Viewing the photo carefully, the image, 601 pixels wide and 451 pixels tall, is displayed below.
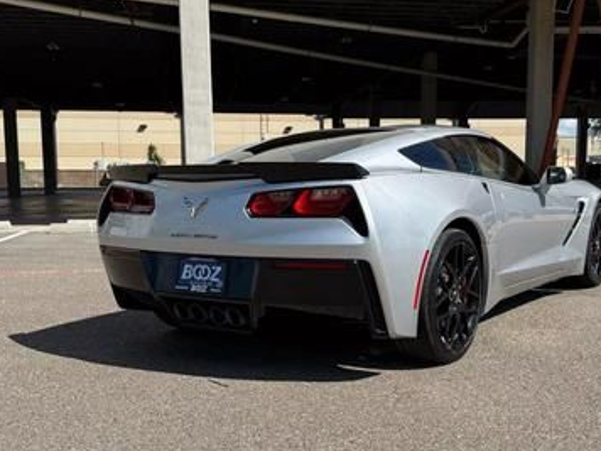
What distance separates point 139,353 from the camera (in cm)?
496

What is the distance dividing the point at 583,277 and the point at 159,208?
4145 mm

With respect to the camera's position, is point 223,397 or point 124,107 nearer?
point 223,397

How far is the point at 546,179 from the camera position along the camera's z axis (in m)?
6.08

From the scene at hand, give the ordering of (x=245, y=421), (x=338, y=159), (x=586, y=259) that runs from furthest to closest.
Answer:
1. (x=586, y=259)
2. (x=338, y=159)
3. (x=245, y=421)

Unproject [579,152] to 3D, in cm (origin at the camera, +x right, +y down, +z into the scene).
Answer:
(1842, -478, 5223)

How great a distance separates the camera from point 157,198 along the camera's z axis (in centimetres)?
466

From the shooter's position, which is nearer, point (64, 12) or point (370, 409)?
point (370, 409)

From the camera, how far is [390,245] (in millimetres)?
4079

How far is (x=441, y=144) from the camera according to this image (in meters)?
5.09

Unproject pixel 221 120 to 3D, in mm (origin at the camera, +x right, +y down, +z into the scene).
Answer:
(-6056, -8100, 63211)

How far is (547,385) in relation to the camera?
4.15 meters

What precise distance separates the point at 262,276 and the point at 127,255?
1023 millimetres

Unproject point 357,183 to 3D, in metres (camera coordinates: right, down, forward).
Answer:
(0.29, -0.21, 4.10)

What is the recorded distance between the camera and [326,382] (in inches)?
168

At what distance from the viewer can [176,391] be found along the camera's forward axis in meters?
4.15

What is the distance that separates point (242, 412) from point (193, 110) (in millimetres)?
11865

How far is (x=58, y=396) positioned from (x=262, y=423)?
1.18 metres

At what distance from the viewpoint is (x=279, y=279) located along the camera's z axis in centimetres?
417

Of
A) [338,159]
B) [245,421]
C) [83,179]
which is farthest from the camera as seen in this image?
[83,179]

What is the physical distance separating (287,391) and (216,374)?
519 millimetres

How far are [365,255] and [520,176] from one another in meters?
2.40
